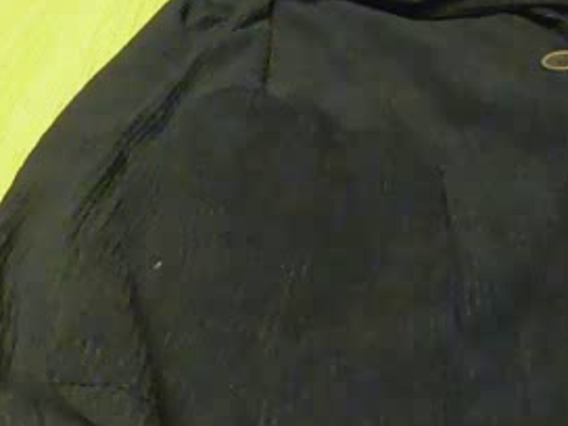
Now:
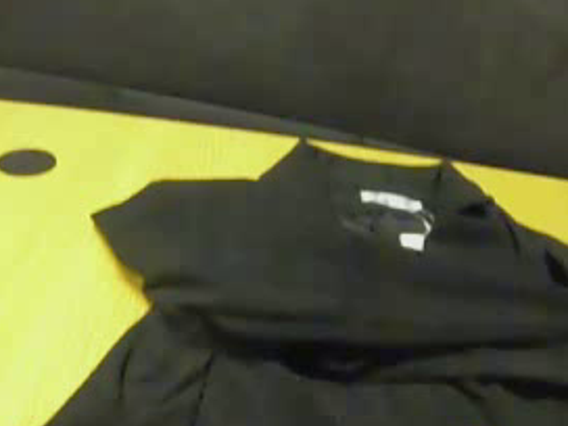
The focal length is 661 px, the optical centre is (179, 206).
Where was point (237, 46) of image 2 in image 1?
out of view
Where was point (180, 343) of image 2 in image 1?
out of view
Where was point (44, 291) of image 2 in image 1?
out of view
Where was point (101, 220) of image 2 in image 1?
out of view
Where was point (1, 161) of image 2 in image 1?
out of view
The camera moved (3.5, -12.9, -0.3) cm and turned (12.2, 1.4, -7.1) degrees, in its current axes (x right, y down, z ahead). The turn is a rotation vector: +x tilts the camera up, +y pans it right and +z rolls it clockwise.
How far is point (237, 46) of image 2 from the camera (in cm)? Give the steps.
In image 1: out of view, so can't triangulate
Depth by eye ≈ 76.0 cm
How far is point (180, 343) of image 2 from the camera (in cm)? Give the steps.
In image 1: out of view, so can't triangulate
Depth by eye ≈ 33.5 cm
